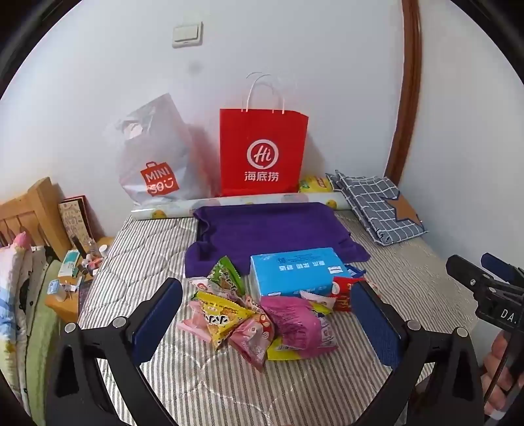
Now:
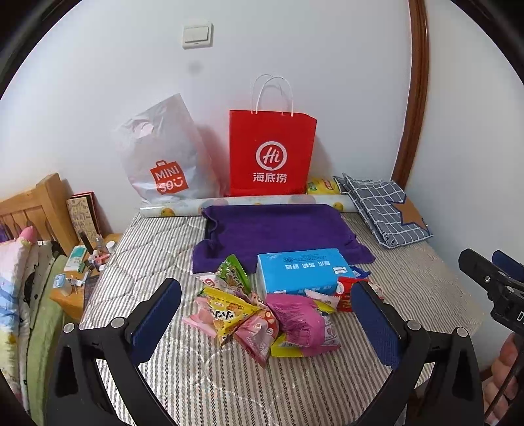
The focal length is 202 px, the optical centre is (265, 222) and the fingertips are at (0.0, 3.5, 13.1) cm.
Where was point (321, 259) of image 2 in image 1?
[316, 259]
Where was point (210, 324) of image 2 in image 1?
[204, 329]
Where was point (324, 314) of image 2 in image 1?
[320, 316]
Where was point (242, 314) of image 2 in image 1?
[237, 318]
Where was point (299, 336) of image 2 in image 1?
[296, 338]
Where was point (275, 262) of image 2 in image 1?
[269, 263]
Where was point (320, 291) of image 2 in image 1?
[315, 292]
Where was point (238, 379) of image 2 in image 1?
[236, 383]
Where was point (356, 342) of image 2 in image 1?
[353, 342]
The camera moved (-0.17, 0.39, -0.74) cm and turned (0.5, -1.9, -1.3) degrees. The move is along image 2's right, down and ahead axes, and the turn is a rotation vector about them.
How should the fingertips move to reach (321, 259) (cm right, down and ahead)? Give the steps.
In image 1: (316, 259)
Lens distortion: small
Without the rotation = (316, 259) rotated by (-0.5, 1.9, 1.3) degrees = (322, 262)
Parallax in y = 262 - 259 = 3 px, too small to triangulate
Estimated depth ~ 33.6 cm
Right of the camera ~ 9.7 cm
Down from the camera ~ 6.4 cm
Offset = (right, down, depth) - fingertips = (9.7, 6.4, 33.6) - (0.0, 3.5, 13.1) = (9.7, 2.9, 20.5) cm
If I closed now, would that point be between the fingertips? no
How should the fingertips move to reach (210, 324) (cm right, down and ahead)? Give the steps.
In image 1: (204, 329)
Lens distortion: too large to triangulate
Estimated depth ~ 24.7 cm
Right of the camera ~ -7.7 cm
Down from the camera ~ 14.1 cm
Offset = (right, down, depth) - fingertips = (-7.7, 14.1, 24.7) - (0.0, 3.5, 13.1) = (-7.7, 10.6, 11.6) cm
If I closed now, would that point be between the fingertips? no
